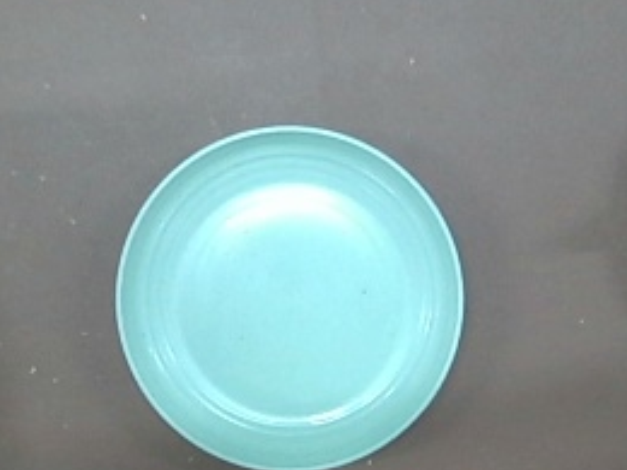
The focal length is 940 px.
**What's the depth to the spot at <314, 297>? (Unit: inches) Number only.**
21.7

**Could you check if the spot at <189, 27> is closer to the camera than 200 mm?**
No.

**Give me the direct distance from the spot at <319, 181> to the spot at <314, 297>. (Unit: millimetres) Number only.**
67

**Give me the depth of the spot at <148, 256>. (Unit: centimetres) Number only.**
53.9

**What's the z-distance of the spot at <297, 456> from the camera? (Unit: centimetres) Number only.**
54.2

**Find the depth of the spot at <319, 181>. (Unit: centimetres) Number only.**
54.6

